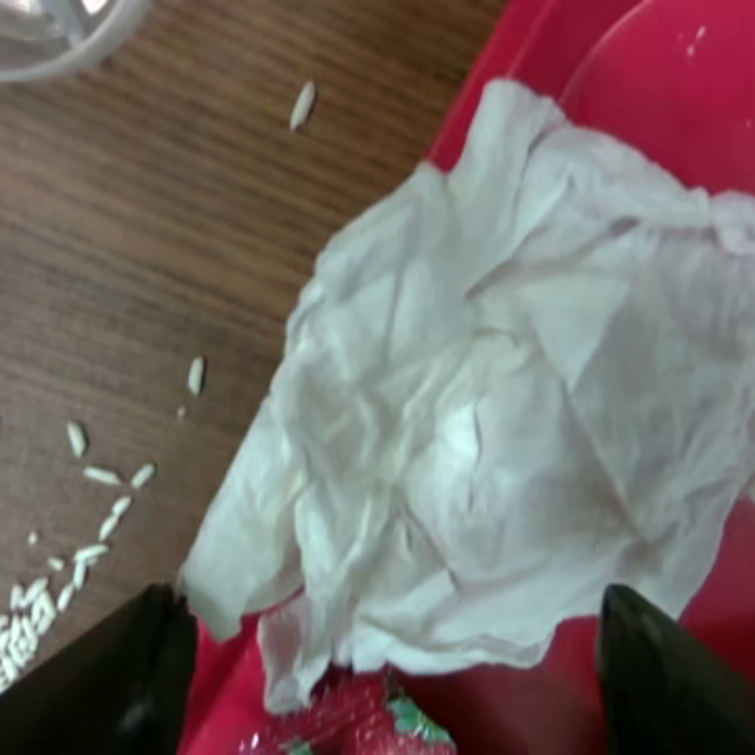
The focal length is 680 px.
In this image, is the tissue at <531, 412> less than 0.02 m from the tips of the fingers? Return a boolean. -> false
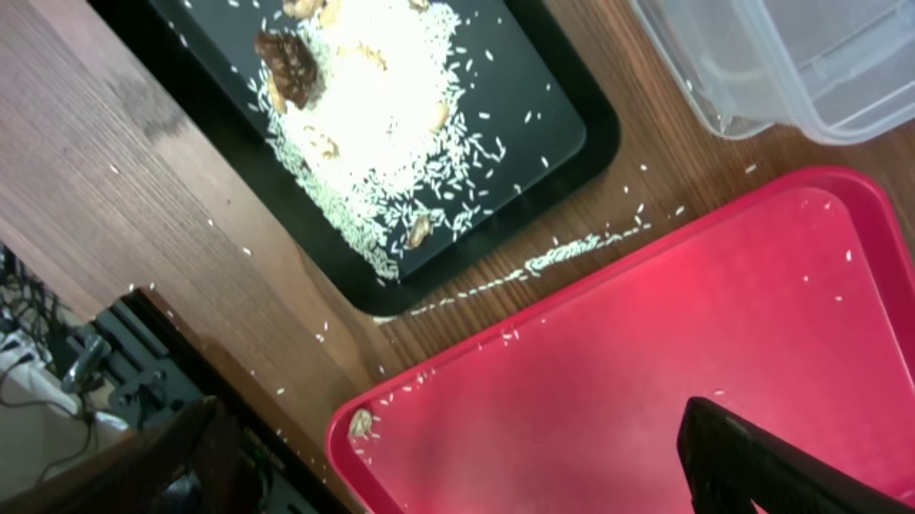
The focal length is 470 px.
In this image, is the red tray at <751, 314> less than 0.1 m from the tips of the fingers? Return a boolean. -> false
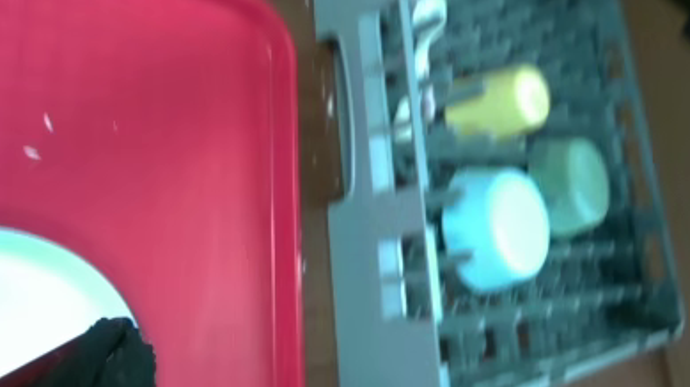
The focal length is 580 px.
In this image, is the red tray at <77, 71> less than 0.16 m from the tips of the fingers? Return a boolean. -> false
